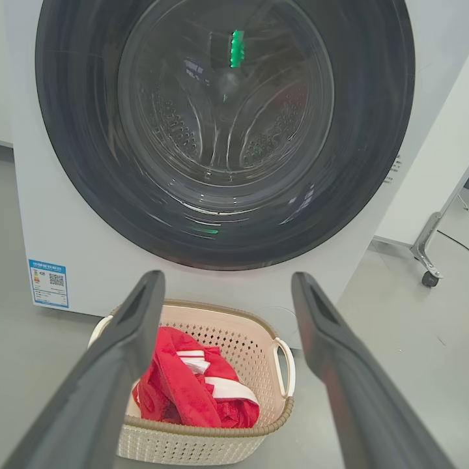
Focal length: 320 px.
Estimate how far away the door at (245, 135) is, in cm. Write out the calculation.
Actual size ~ 47.7 cm
Edges: (48, 135), (403, 135)
Size in pixels = 403 - 48 = 355 px
Distance = focal length * actual size / size in pixels = 320 * 47.7 / 355 = 43.0 cm
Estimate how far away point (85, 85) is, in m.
0.413
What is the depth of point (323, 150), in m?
0.450
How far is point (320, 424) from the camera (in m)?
0.601
